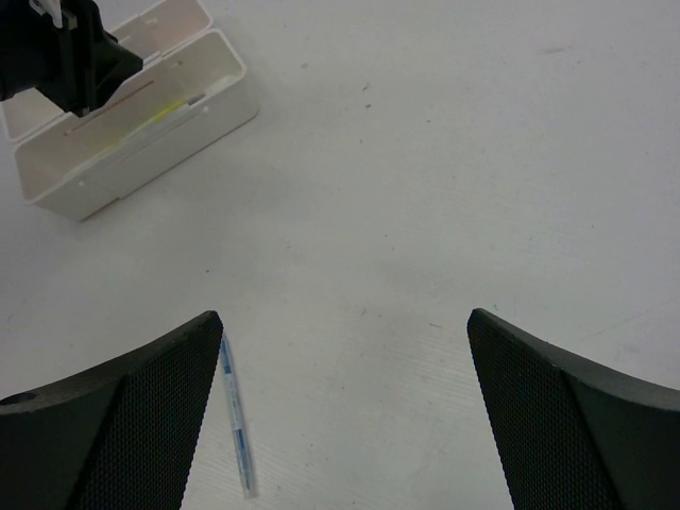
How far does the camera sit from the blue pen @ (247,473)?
Somewhere near 34.0 centimeters.
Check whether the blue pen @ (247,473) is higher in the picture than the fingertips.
No.
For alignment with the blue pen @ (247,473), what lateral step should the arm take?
Approximately 8.2 centimeters to the left.
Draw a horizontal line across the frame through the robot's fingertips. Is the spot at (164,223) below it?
No.
